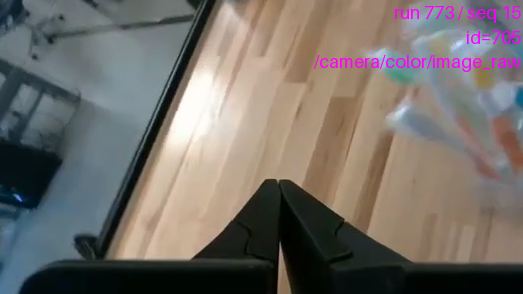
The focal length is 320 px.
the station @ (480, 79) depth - 18.8 cm
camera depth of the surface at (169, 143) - 55.9 cm
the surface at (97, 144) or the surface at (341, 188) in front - the surface at (341, 188)
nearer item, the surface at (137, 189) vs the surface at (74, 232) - the surface at (137, 189)
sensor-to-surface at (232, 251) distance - 6.0 cm
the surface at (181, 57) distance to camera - 61.0 cm
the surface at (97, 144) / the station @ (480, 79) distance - 264.9 cm
